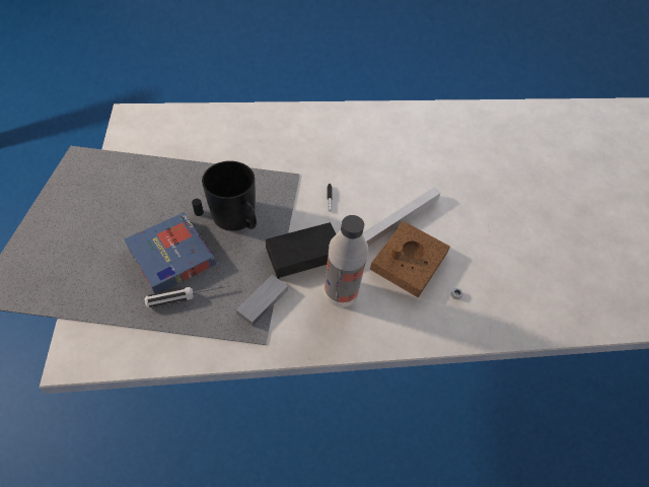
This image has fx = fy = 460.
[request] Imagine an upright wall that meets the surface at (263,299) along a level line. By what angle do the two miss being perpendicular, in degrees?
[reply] 0 deg.
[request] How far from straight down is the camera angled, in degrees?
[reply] 37 deg.
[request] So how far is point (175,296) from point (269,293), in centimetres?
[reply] 14 cm.
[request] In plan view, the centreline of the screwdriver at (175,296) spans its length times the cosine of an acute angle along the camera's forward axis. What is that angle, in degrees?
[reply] 69 deg.
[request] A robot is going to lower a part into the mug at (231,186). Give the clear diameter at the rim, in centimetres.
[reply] 8 cm.
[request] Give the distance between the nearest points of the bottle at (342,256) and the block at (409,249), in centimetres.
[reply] 4 cm.
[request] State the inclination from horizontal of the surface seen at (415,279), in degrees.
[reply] 1 deg.
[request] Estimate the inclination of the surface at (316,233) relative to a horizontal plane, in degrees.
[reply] 0 deg.
